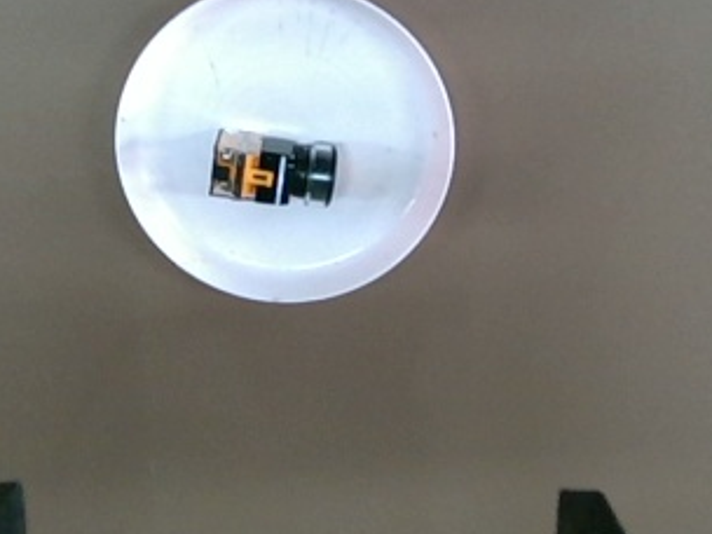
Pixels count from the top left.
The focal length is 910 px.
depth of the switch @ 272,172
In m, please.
I'd estimate 0.479 m.

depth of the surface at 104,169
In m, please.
I'd estimate 0.512 m.

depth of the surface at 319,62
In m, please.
I'd estimate 0.489 m.

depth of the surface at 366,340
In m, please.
I'd estimate 0.565 m.

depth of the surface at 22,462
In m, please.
I'd estimate 0.592 m.

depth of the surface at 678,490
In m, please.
I'd estimate 0.622 m.

